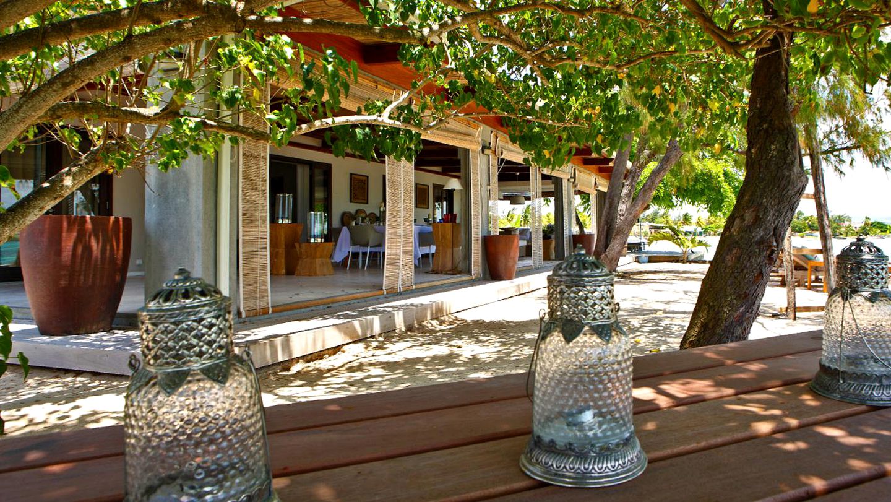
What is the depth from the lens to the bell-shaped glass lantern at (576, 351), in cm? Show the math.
Edge pixels: (582, 246), (559, 486)
True size across the line of sight: about 35.7 cm
Size in the image = sqrt((582 - 559)^2 + (486 - 246)^2) = 241 px
Focal length: about 580 px
Depth = focal length * true size / size in the image = 580 * 35.7 / 241 = 85.9 cm
